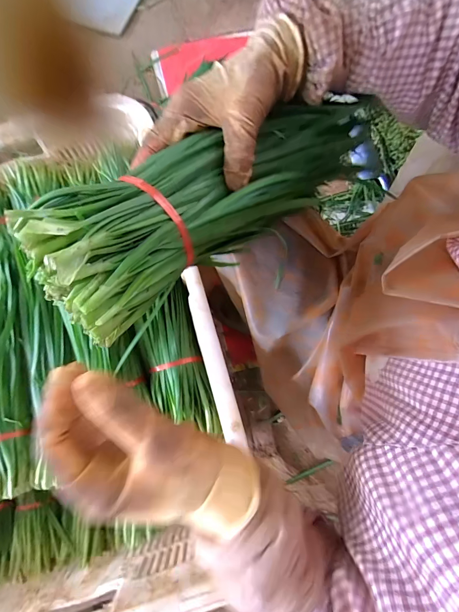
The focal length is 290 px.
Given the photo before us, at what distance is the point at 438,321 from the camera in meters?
0.216

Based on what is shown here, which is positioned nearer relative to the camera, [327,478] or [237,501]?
[237,501]

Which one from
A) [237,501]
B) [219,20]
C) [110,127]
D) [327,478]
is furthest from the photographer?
[219,20]

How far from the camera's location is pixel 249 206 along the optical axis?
245 millimetres

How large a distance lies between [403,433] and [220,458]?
0.403 feet

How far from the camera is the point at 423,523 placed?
15.5cm

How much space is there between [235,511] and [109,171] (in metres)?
0.515

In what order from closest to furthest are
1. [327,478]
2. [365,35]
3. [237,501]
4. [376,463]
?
[237,501] → [376,463] → [365,35] → [327,478]

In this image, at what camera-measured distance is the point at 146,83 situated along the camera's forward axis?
0.904m

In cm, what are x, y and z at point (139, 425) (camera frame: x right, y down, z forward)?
(-5.0, 6.6, 15.7)

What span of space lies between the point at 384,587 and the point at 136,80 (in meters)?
1.210

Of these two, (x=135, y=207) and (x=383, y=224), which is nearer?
(x=135, y=207)

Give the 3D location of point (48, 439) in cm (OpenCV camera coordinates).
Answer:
(-10.1, 7.4, 15.5)

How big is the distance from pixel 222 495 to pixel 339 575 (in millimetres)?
115

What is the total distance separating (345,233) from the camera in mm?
792

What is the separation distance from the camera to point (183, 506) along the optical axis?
168 millimetres

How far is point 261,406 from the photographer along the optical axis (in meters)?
0.672

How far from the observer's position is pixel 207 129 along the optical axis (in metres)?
0.237

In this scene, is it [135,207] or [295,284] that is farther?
[295,284]

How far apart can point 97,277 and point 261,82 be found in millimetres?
191

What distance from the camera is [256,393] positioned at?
2.258 ft

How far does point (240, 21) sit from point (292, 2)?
1147 mm

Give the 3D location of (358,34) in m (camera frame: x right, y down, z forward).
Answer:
(0.098, -0.208, 0.232)
